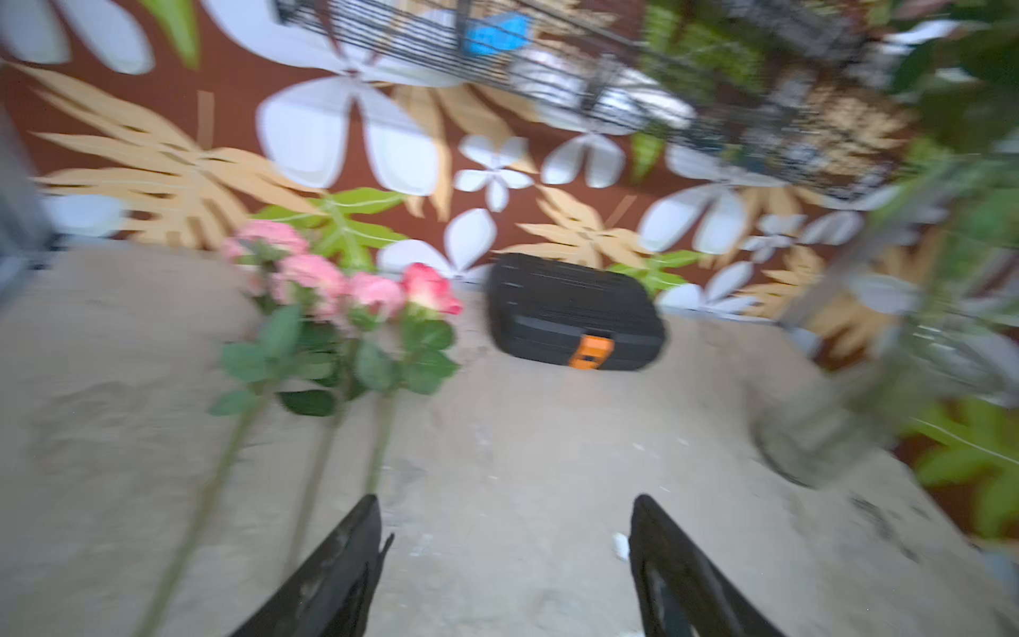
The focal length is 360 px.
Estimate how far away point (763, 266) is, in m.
0.666
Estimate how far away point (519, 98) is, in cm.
40.1
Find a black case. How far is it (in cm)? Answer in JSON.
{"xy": [553, 301], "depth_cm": 45.2}
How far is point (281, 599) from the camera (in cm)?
6.2
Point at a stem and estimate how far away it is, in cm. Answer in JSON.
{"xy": [210, 492], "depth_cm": 27.4}
